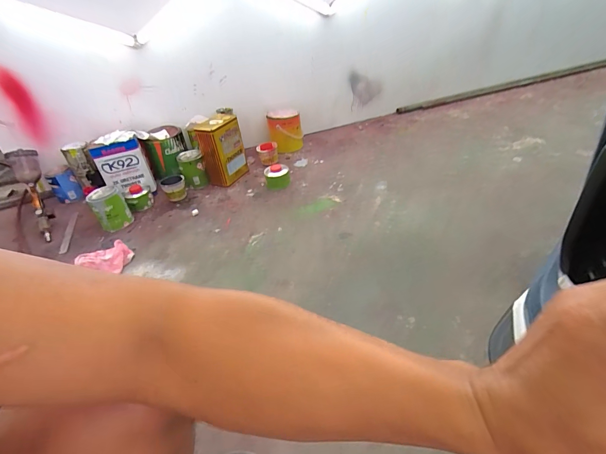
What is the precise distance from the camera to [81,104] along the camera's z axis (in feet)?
4.424

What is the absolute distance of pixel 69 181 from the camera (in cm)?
137.3

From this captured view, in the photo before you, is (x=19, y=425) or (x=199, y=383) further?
(x=19, y=425)

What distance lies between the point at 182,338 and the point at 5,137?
1.628 m

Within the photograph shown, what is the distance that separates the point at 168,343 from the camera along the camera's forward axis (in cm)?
21.1

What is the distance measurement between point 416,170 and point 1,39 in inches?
61.41

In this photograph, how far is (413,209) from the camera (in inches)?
43.25

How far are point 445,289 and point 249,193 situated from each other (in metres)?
0.780

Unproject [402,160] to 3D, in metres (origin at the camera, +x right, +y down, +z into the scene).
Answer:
(0.414, -0.275, 1.387)

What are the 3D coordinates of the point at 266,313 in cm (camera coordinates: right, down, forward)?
(-2.4, 5.7, 22.1)

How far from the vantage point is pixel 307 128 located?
6.202ft

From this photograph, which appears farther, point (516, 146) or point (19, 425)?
point (516, 146)

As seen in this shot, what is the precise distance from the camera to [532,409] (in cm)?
15.3

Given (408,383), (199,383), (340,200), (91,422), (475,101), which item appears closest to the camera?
(408,383)

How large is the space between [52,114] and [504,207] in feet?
5.567

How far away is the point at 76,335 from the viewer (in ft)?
0.615

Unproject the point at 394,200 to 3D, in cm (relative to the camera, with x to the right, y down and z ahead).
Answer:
(31.8, -9.2, 115.3)

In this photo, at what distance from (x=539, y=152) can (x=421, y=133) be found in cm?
49.0

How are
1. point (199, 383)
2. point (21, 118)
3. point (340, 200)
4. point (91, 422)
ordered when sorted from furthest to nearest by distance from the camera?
point (21, 118) → point (340, 200) → point (91, 422) → point (199, 383)

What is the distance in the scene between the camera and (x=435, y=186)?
1.199 metres

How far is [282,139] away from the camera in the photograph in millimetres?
1535

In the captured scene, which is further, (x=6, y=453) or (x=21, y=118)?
(x=21, y=118)

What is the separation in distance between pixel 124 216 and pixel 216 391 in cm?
118.4
